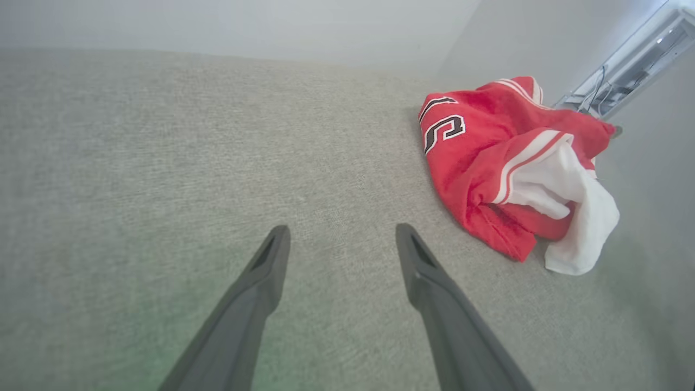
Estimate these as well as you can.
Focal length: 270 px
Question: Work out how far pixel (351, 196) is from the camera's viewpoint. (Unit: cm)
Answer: It's 18.1 cm away.

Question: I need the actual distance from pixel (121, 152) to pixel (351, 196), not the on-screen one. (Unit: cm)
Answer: Somewhere around 13.7 cm.

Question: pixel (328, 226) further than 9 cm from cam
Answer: yes

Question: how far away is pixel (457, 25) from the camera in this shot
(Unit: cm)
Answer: Close to 57.5 cm.

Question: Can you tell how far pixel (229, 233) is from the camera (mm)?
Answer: It's about 140 mm away.

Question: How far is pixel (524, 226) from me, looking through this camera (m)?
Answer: Depth: 0.207 m.

